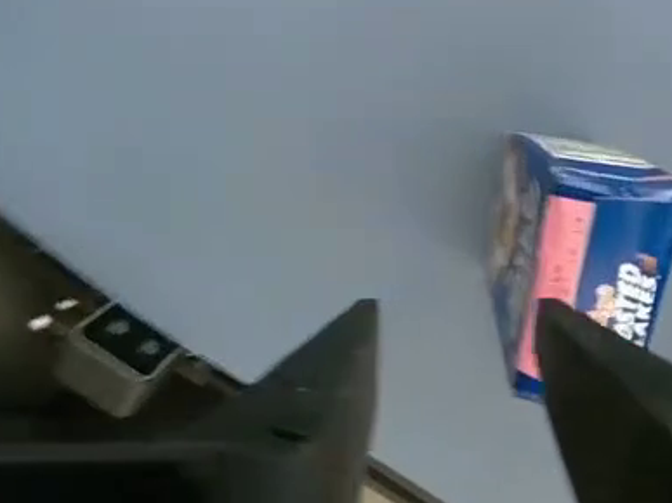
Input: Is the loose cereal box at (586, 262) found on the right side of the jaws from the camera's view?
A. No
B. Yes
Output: B
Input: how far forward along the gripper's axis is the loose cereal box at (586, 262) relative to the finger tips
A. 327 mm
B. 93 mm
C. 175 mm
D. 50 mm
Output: D
